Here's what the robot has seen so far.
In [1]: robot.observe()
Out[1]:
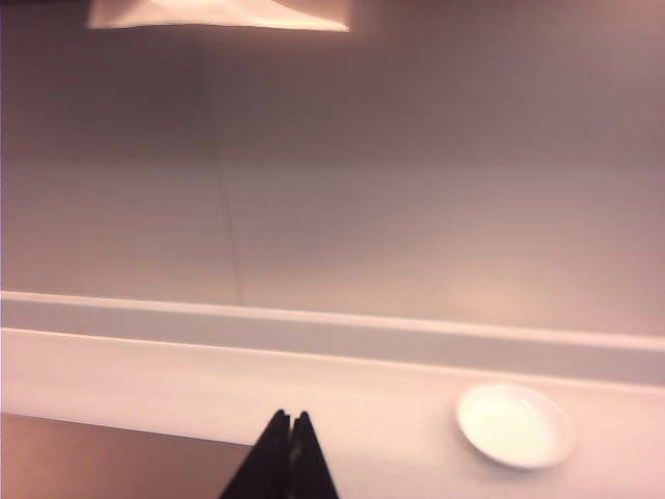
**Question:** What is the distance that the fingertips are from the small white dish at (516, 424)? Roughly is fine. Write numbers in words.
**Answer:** forty-three centimetres

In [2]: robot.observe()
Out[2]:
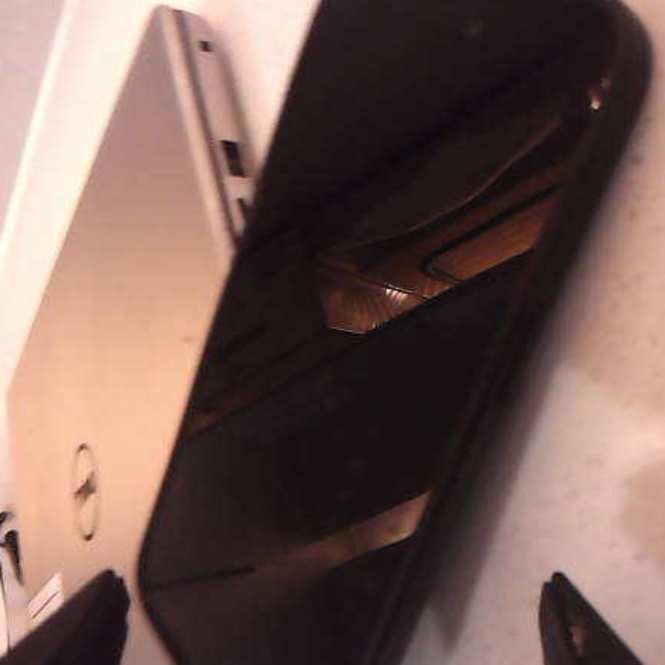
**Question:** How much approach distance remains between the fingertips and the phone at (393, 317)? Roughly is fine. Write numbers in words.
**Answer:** five centimetres

